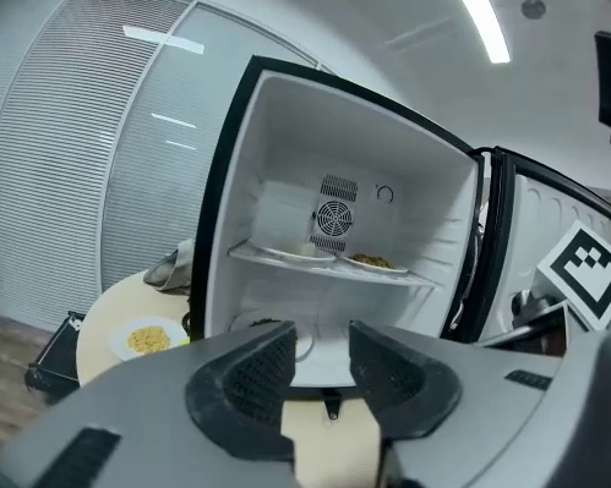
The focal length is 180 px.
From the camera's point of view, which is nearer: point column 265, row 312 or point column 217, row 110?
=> Point column 265, row 312
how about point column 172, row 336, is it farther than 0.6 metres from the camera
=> No
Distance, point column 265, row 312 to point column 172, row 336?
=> 0.20 metres
